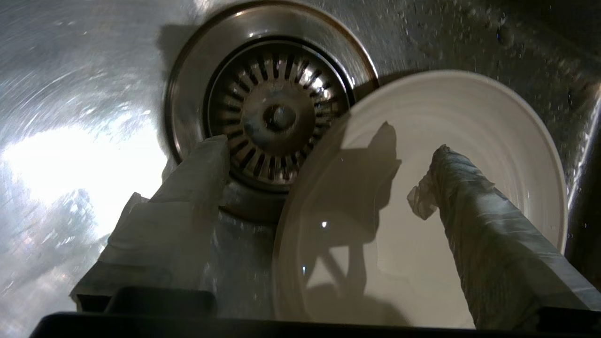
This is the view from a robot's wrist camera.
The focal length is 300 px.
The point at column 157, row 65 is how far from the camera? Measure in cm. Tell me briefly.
Estimated at 18.0 cm.
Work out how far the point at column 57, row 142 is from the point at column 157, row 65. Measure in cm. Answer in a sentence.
I'd say 7.0 cm.
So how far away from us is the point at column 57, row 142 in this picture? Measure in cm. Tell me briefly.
Approximately 16.5 cm.
